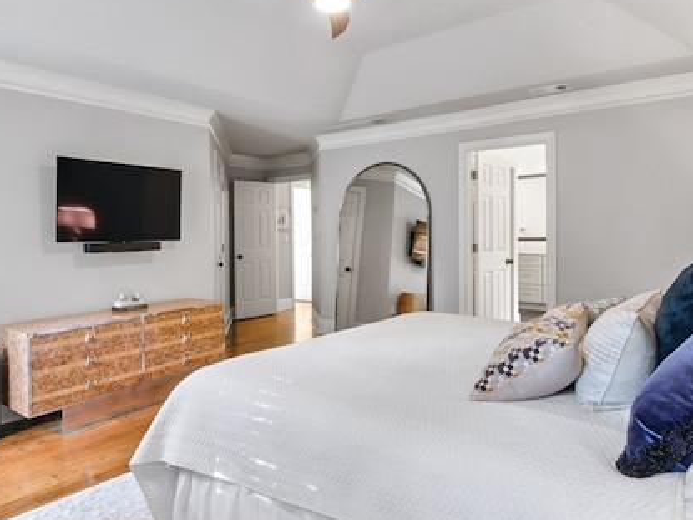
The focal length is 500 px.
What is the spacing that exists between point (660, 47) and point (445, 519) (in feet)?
11.6

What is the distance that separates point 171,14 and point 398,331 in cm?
246

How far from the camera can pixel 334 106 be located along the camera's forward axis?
4866 mm

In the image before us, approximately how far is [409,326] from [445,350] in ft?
1.74

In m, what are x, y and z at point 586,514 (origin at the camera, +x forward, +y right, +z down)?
(1.12, 0.50, 0.54)

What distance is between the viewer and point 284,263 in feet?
26.4

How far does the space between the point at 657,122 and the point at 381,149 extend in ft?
8.02

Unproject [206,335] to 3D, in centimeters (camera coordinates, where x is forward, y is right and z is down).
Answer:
(403, -116, 62)

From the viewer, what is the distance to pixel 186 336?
387 cm

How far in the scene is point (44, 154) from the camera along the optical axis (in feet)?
11.2

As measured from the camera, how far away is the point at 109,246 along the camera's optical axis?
12.3 ft

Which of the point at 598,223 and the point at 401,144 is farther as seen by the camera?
the point at 401,144

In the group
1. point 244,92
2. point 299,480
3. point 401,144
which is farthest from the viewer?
point 401,144

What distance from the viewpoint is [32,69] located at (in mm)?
3264

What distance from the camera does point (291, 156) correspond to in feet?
23.8

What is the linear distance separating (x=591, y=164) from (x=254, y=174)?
4.63m

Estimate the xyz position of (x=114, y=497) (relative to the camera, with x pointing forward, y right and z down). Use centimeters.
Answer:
(234, -113, 114)

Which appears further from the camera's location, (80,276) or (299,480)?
(80,276)

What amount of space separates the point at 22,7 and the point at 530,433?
324cm

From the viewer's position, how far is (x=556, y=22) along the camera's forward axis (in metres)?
3.56

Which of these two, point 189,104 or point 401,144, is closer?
point 189,104

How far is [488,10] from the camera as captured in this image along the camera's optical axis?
11.8 ft

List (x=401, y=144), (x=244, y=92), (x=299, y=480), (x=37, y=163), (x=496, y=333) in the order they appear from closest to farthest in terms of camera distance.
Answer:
(x=299, y=480)
(x=496, y=333)
(x=37, y=163)
(x=244, y=92)
(x=401, y=144)
